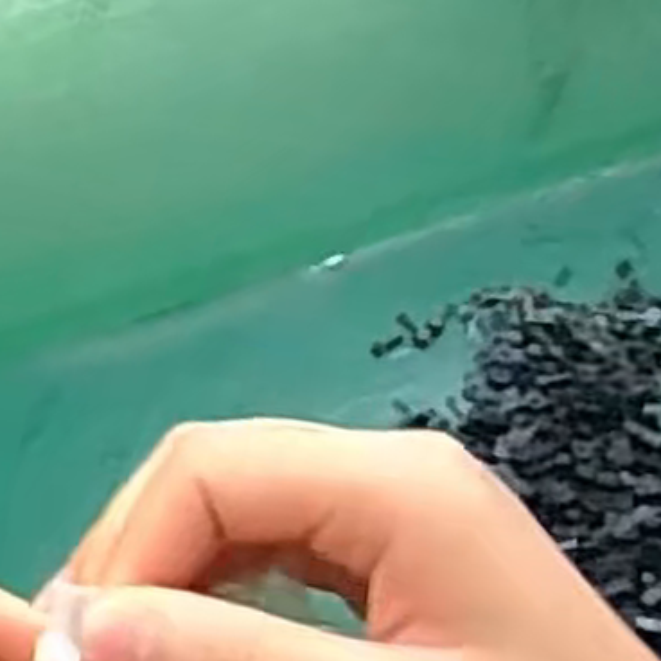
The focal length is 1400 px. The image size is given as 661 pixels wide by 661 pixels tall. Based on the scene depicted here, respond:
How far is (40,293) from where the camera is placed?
49.6cm

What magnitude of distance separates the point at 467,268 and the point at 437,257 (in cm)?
1.1

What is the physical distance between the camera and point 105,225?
0.512 meters

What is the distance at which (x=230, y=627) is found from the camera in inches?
9.80

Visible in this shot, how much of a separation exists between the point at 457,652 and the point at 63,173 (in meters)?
0.318

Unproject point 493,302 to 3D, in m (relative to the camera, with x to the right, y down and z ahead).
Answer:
(0.057, -0.010, 0.508)

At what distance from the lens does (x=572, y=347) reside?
0.501 meters

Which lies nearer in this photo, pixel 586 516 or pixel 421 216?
pixel 586 516

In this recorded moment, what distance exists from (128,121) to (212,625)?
12.65 inches

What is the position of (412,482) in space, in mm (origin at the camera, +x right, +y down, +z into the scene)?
(14, 26, 257)

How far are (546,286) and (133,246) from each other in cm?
14.9

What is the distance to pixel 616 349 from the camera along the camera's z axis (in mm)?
504

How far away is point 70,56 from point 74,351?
135mm

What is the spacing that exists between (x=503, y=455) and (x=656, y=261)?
4.08 inches

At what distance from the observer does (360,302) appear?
50.2 centimetres

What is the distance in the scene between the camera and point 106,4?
1.859 feet

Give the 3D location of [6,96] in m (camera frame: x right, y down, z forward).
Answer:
(-0.127, -0.091, 0.536)

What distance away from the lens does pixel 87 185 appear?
0.519 m

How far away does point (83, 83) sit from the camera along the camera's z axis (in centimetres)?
54.4
